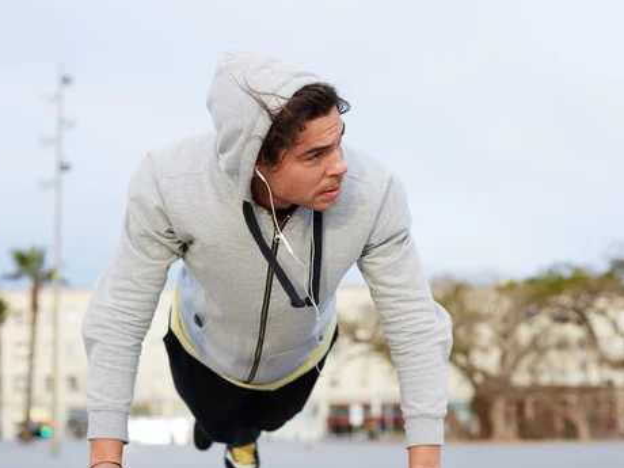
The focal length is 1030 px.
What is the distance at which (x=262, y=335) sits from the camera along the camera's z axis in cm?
354

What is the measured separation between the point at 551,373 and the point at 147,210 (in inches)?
1424

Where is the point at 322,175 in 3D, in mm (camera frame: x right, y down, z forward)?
(29, -165, 2914)

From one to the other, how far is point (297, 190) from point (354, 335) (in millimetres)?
33723

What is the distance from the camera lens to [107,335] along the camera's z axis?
316cm

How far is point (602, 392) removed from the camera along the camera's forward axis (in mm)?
38438

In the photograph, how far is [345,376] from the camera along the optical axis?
68.9 meters

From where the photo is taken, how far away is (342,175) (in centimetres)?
293

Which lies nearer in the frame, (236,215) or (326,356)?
(236,215)

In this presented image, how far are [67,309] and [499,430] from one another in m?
43.3

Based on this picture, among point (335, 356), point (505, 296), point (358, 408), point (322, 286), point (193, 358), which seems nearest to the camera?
point (322, 286)

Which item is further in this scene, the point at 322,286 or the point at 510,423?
the point at 510,423

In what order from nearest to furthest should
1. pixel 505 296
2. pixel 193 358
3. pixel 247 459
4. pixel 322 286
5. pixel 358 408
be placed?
pixel 322 286
pixel 193 358
pixel 247 459
pixel 505 296
pixel 358 408

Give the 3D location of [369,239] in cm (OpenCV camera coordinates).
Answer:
(18, 2, 326)

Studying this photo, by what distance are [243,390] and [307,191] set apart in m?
1.43

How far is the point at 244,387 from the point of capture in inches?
161

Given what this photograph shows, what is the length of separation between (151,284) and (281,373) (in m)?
0.91

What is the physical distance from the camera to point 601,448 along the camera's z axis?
27.9 m

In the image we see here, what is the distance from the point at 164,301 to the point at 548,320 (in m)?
27.8

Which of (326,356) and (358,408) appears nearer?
(326,356)

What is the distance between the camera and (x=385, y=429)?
66686 millimetres

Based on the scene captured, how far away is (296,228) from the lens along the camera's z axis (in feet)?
10.6

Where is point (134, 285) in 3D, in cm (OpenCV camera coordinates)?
(-55, 16, 321)
